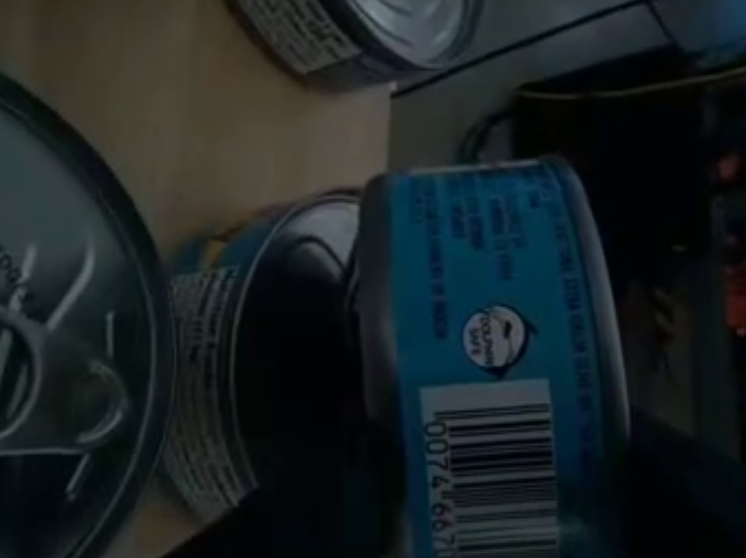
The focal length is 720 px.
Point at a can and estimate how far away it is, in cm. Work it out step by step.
Pixel: (491, 345)
Edges: (368, 413), (625, 387)
Apparent size = sqrt((625 - 368)^2 + (413 - 387)^2) = 258 px
Physical size: about 3.4 cm
Distance from the camera = focal length * physical size / apparent size = 720 * 3.4 / 258 = 9.5 cm
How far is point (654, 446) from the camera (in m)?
0.088
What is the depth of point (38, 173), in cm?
10.8
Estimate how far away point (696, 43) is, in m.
3.226
